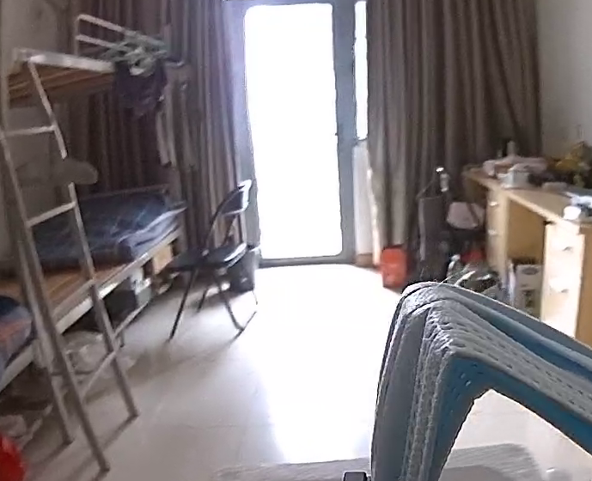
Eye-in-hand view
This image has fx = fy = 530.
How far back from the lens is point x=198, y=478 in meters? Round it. 1.6 m
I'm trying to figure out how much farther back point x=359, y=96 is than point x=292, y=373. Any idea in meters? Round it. 1.4 m
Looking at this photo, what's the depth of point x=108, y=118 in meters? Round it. 3.6 m
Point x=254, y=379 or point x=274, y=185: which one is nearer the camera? point x=254, y=379
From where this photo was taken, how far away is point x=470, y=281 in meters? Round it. 2.4 m
